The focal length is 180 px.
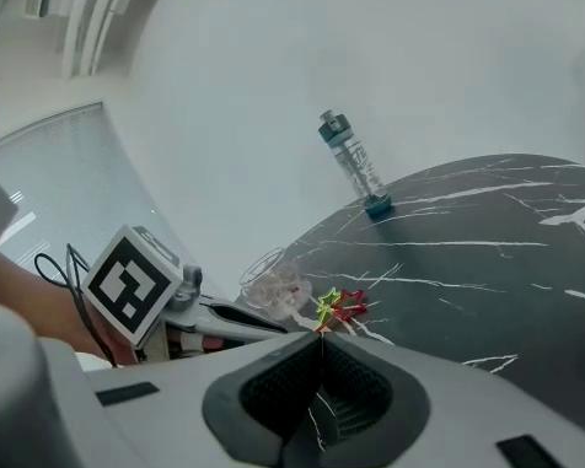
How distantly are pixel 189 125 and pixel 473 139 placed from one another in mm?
1343

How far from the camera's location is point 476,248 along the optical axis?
14.6 centimetres

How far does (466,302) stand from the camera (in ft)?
0.371

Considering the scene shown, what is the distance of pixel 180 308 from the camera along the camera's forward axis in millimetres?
153

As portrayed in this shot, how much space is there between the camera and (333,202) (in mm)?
786

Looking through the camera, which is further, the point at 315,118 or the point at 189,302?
the point at 315,118

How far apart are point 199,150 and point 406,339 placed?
1.199m

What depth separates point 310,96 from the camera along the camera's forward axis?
632 mm

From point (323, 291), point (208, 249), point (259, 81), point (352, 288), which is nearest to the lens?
point (352, 288)

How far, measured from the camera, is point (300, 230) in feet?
3.039

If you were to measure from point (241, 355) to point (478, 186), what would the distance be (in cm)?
40.5

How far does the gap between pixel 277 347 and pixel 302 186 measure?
0.780m

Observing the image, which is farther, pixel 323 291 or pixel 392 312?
pixel 323 291

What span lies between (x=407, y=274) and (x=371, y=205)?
0.255m

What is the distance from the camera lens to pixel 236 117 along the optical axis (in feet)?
2.629

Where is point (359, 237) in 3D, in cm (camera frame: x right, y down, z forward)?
(13.8, 0.7, 36.8)

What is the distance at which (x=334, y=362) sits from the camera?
0.084 meters

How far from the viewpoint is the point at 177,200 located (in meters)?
1.264

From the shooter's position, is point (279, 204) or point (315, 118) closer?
point (315, 118)

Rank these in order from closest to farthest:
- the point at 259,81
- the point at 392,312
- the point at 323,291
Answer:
1. the point at 392,312
2. the point at 323,291
3. the point at 259,81

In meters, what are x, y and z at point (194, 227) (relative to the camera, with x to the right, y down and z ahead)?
(-0.705, -0.046, 1.304)

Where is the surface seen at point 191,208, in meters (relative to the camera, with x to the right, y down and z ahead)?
(-0.696, -0.176, 1.230)

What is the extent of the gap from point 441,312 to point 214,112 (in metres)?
1.123
